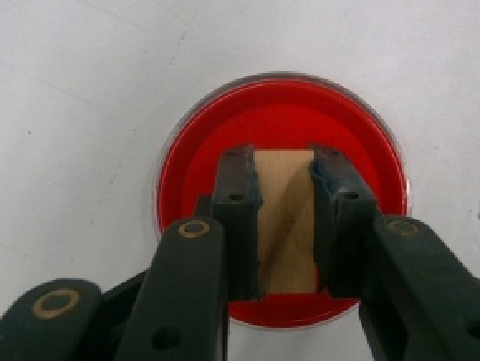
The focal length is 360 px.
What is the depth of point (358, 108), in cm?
10.4
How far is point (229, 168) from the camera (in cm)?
8.4
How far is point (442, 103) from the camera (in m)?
0.116
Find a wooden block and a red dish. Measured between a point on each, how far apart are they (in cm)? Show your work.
Wooden block: at (287, 224), depth ≈ 9.1 cm
Red dish: at (283, 111), depth ≈ 10.7 cm
Gap across the image ≈ 3.2 cm
Depth gap = 10.7 - 9.1 = 1.6 cm
Total distance = √(gap across the image² + depth gap²) = √(3.2² + 1.6²) = 3.6 cm
